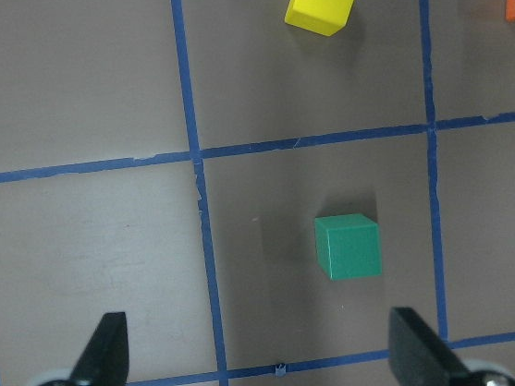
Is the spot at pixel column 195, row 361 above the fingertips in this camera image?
No.
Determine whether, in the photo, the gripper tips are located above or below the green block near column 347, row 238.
Below.
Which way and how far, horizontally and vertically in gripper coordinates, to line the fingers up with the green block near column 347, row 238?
Right: 10.1 centimetres, down: 3.6 centimetres.
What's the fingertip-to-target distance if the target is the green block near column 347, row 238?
Around 25.7 centimetres.
